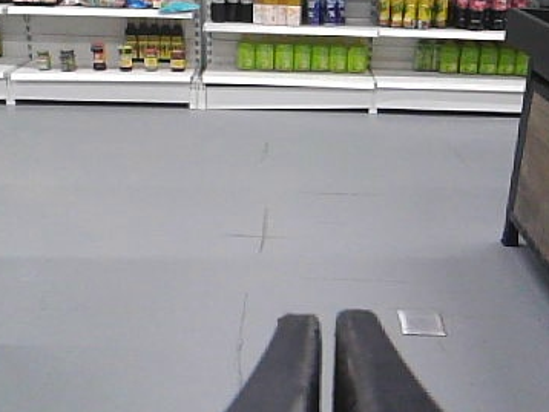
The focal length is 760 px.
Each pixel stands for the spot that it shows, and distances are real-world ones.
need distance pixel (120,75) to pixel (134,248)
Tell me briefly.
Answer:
Best guess: 175 centimetres.
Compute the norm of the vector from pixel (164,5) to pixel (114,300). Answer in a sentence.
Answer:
It's about 223 centimetres.
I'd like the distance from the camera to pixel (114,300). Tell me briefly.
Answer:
209 centimetres, roughly.
